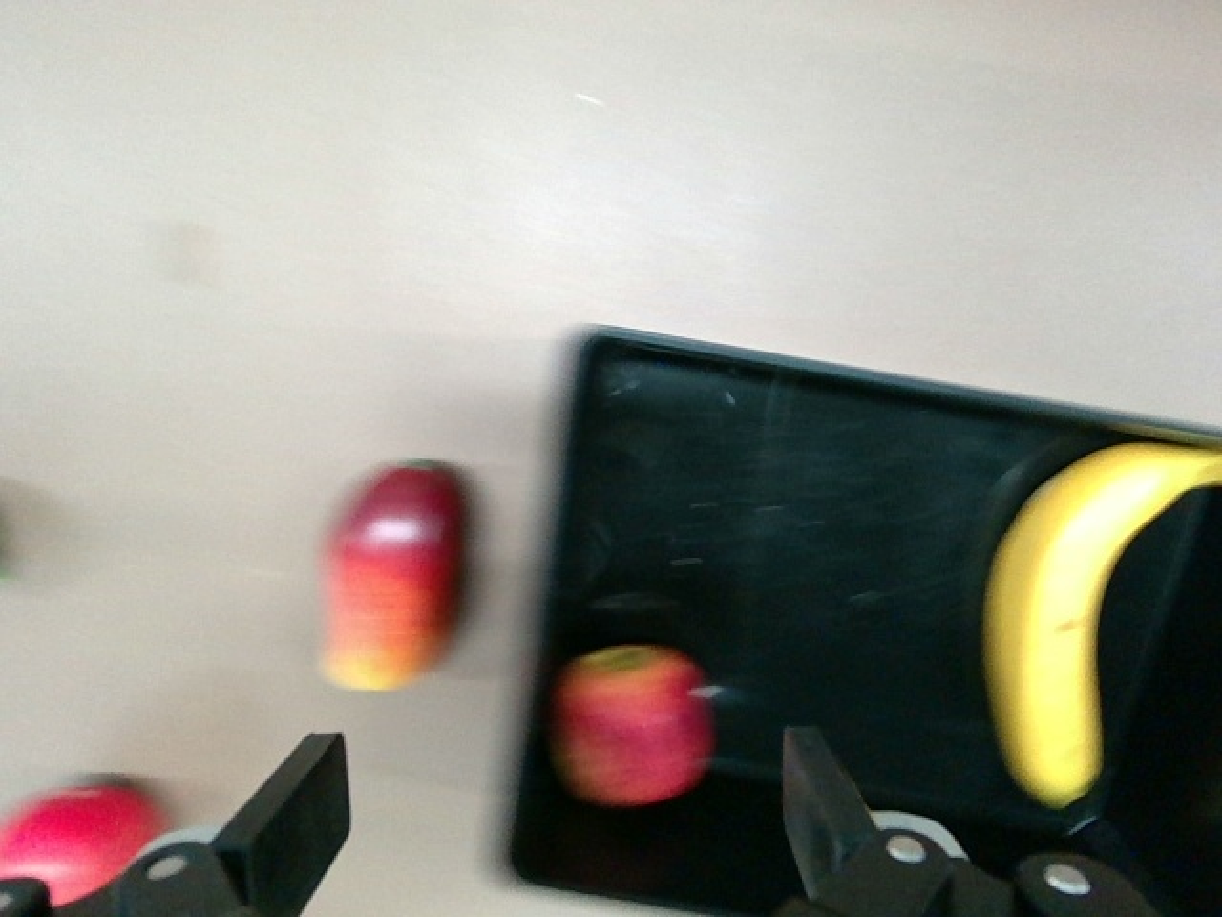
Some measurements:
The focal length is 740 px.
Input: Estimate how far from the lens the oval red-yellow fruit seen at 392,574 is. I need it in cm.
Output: 33.6
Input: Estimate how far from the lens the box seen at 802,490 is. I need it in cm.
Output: 37.0
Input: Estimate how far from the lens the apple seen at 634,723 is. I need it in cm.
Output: 35.4
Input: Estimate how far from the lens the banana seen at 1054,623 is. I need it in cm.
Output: 34.1
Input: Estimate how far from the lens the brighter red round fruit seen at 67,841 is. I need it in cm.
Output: 38.5
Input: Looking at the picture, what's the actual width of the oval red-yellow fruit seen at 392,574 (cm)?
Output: 6.7
